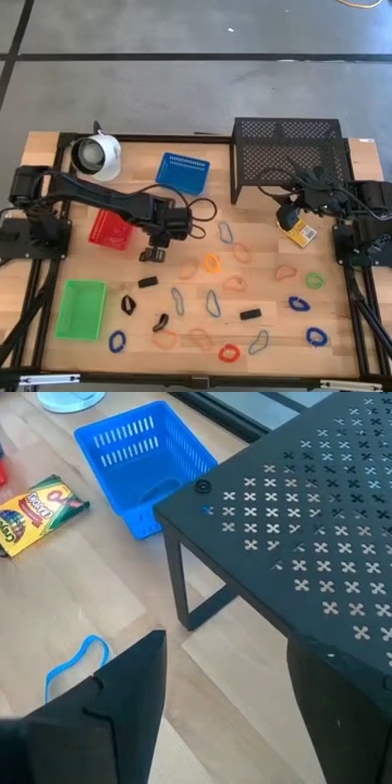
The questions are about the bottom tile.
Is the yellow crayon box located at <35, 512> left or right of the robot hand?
left

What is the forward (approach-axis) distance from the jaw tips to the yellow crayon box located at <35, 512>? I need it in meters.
approx. 0.303 m

